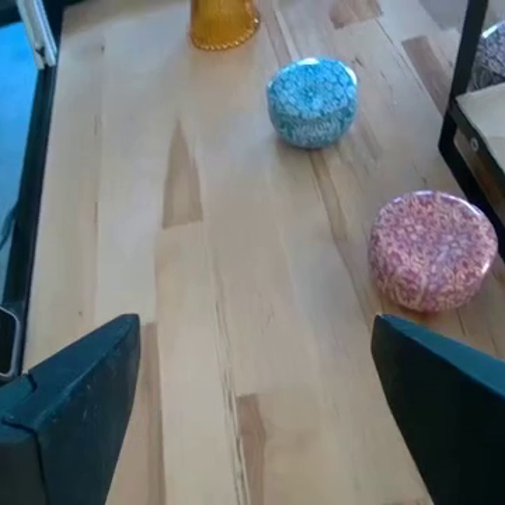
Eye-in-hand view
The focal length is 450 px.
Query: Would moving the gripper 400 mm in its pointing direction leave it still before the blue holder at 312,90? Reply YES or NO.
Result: NO.
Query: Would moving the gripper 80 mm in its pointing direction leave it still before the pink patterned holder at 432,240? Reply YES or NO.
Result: YES.
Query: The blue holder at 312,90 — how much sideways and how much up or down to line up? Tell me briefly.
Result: Approximately 51 mm to the right and 50 mm up.
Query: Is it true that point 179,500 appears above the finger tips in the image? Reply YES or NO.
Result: NO.
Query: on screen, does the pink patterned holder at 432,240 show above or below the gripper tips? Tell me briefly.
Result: The pink patterned holder at 432,240 appears above the gripper tips in the image.
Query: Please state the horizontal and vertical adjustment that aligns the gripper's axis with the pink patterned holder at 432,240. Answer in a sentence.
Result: In the tool frame, pointing the fingers straight at the pink patterned holder at 432,240 calls for a shift of 100 mm to the right and 23 mm down.
